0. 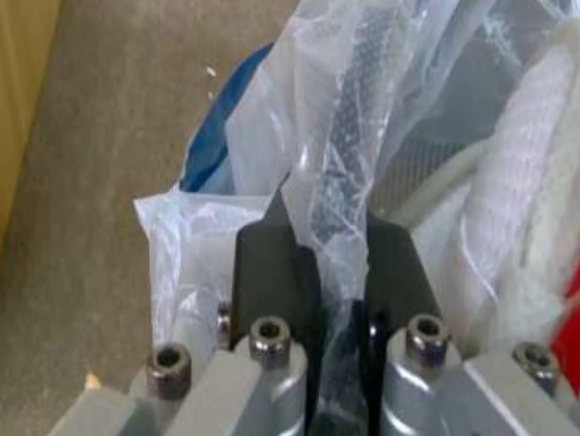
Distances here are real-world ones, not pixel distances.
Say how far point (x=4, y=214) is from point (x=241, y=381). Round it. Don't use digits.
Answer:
seventeen inches
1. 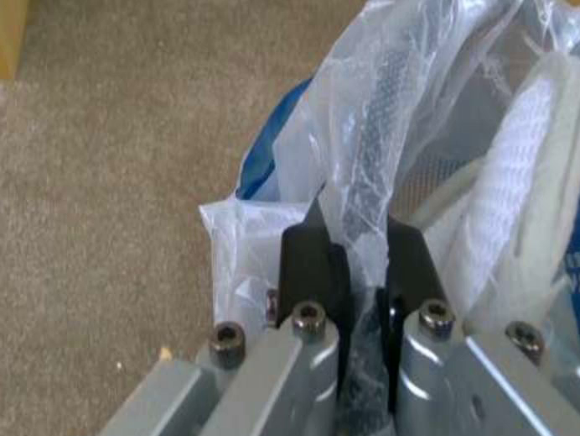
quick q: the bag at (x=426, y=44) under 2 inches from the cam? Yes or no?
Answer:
no
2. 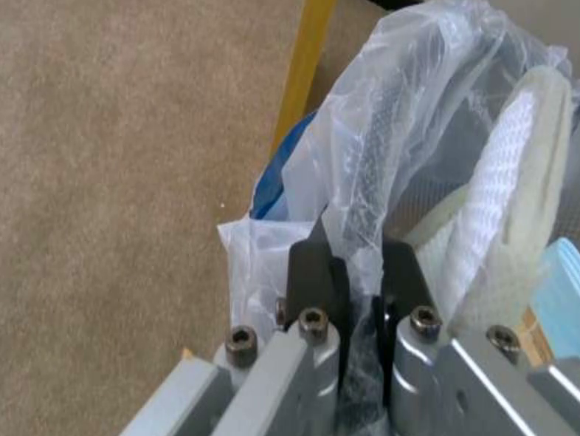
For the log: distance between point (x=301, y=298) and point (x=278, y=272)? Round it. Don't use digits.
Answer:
two inches
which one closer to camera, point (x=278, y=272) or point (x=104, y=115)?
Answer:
point (x=278, y=272)
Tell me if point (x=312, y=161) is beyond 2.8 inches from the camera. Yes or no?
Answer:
yes
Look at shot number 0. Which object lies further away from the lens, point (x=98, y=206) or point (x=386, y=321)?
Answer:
point (x=98, y=206)
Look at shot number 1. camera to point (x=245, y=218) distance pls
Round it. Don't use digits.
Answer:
seven inches
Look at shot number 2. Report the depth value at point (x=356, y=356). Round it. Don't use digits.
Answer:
four inches
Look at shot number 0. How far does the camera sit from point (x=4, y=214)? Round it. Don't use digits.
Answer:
seventeen inches
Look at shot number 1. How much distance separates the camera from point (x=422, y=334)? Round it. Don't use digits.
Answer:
four inches
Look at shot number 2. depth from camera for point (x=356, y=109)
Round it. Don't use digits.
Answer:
six inches
